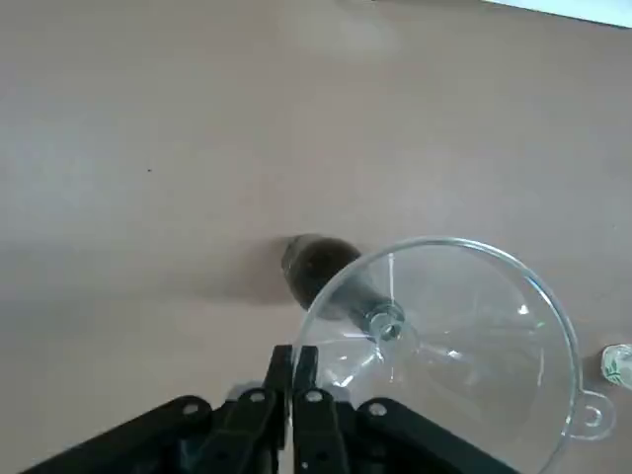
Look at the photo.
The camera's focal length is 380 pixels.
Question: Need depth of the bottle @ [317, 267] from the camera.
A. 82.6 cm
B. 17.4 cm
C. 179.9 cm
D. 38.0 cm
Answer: D.

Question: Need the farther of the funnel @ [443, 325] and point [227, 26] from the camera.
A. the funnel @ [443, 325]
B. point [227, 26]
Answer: B.

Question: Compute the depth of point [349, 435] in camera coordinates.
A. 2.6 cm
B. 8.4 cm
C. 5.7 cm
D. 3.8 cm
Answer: B.

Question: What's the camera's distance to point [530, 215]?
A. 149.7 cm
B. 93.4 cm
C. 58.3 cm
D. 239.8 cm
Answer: C.

